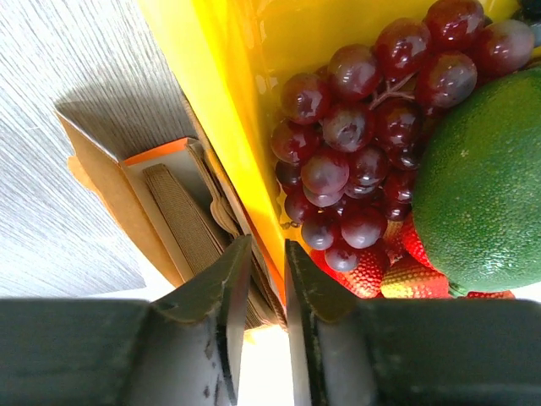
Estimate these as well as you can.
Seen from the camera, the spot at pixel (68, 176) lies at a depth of 21 cm.
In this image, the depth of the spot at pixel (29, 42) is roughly 13 cm.
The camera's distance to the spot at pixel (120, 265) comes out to 33 cm.
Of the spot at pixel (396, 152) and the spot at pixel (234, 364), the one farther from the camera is the spot at pixel (396, 152).
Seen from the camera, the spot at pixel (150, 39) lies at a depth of 14 cm.
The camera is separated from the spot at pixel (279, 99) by 17 cm.
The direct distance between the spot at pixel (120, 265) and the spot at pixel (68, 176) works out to 15 cm.
